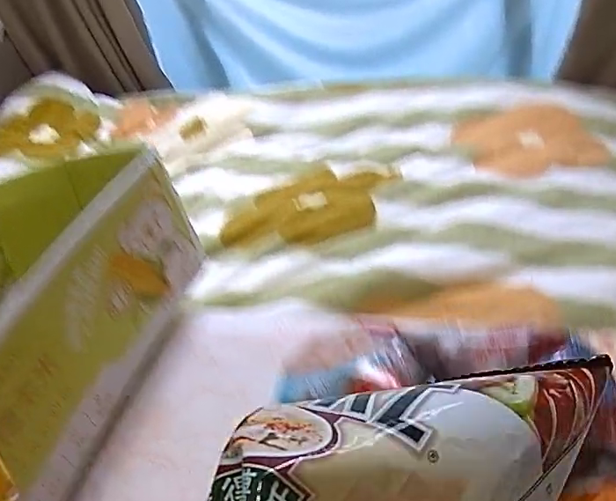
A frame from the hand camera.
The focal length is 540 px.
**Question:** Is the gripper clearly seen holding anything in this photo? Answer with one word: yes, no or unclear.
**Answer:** unclear

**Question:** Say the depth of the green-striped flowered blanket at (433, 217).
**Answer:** Its depth is about 771 millimeters.

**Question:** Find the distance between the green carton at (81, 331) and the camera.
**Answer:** 320 millimeters from the camera.

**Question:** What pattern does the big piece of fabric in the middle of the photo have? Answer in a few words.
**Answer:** wavy stripes and large flowers

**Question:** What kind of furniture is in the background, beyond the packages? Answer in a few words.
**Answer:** a bed

